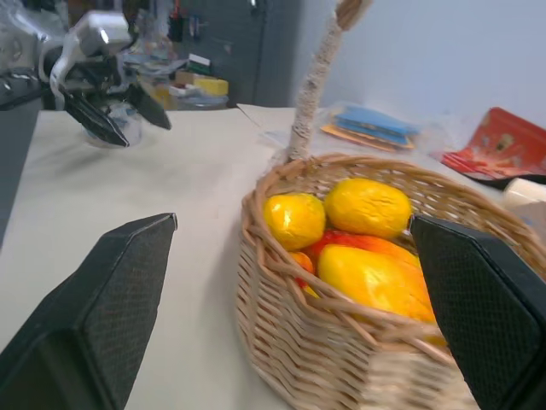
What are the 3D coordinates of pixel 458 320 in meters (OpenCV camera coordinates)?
(0.042, 0.026, 0.075)

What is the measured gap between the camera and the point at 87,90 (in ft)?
1.130

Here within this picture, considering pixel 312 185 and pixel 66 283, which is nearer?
pixel 66 283

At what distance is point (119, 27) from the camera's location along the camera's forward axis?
30.9cm

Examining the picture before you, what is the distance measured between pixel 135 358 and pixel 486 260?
75mm

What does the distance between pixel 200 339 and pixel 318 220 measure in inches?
4.82

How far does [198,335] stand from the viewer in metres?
0.247

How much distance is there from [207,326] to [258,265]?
0.103m

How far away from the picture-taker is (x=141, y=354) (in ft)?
0.238

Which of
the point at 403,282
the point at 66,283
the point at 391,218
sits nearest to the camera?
the point at 66,283

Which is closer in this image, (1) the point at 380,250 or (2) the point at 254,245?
(2) the point at 254,245

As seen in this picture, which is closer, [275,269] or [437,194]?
[275,269]

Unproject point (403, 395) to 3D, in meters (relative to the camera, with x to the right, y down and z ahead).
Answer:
(0.064, 0.091, 0.160)

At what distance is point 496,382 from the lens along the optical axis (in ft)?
0.208

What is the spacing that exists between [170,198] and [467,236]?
14.65 inches

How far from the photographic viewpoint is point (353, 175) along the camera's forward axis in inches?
12.31

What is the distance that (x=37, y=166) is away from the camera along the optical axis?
43.0 cm

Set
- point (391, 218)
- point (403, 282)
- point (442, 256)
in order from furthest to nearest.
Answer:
point (391, 218), point (403, 282), point (442, 256)

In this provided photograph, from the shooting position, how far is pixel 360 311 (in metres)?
0.143

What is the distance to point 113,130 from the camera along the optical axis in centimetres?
35.5

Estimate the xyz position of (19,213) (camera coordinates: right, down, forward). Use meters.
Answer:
(-0.255, 0.011, 0.343)

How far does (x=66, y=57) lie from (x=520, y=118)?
0.786 meters

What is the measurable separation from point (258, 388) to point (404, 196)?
0.652 feet
